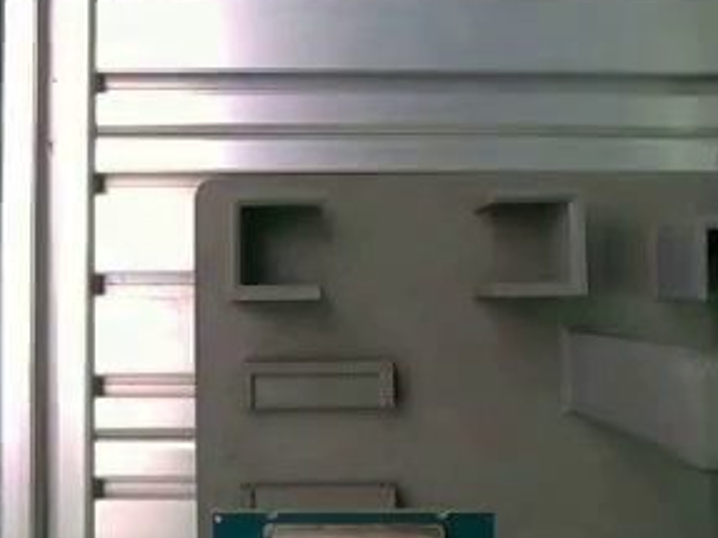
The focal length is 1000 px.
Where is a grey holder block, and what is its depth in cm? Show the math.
Pixel: (716, 406)
Edge pixels: (675, 456), (686, 349)
Size in the image = sqrt((686 - 675)**2 + (456 - 349)**2) = 108 px
True size ~ 2.8 cm
Depth = focal length * true size / size in the image = 1000 * 2.8 / 108 = 25.9 cm
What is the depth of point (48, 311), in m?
0.391
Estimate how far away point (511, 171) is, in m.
0.392
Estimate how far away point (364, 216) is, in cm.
38.6
